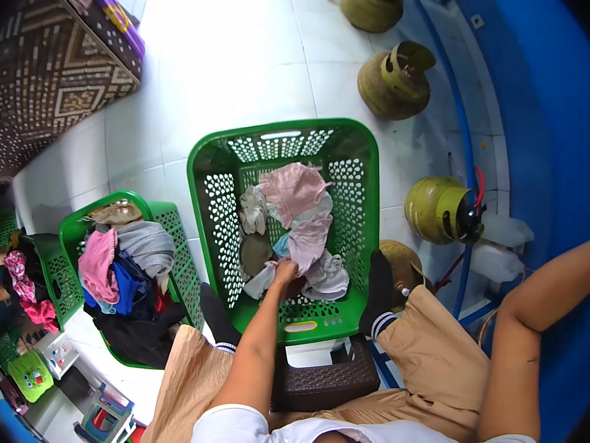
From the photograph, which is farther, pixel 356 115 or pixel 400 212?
pixel 400 212

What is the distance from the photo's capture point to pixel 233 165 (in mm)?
715

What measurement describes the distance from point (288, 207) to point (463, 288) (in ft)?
2.649

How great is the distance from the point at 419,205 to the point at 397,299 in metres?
0.320

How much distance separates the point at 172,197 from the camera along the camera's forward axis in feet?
2.507

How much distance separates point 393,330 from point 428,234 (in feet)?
1.304

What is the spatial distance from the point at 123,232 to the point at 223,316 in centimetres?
33.6

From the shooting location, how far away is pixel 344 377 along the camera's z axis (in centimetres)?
43.9

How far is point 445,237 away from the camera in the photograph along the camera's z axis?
64.5 centimetres

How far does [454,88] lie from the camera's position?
2.008ft

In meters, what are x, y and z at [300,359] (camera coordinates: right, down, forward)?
(0.028, 0.605, 0.867)

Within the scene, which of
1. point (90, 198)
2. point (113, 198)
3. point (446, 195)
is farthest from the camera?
point (90, 198)

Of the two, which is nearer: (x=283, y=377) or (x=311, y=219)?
(x=283, y=377)

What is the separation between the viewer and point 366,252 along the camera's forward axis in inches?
22.52

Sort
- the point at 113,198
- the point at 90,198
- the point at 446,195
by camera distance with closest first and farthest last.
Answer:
1. the point at 113,198
2. the point at 446,195
3. the point at 90,198

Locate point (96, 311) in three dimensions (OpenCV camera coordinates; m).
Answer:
(-0.630, 0.284, 0.470)

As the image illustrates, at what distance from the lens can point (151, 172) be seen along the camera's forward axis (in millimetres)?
728

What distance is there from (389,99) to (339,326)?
683 millimetres

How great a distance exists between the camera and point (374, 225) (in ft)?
1.758

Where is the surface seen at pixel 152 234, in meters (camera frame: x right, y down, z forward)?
(-0.326, 0.030, 0.450)

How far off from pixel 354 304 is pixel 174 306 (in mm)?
514

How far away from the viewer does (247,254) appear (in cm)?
69.0

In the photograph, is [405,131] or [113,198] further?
[405,131]
